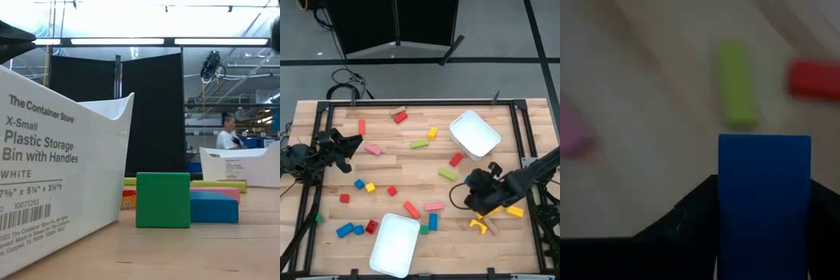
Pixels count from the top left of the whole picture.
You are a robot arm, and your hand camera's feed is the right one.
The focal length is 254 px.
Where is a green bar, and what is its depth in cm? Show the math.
Location: (737, 81)
Edge pixels: (719, 87), (752, 81)
Size in pixels = √((752 − 719)² + (87 − 81)²) = 34 px
Actual size ≈ 3.1 cm
Distance = focal length × actual size ÷ size in pixels = 254 × 3.1 ÷ 34 = 23.2 cm
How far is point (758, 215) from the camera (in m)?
0.083
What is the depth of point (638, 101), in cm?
21.3
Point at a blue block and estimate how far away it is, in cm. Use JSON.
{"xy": [764, 176], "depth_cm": 8.3}
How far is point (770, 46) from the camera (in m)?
0.240
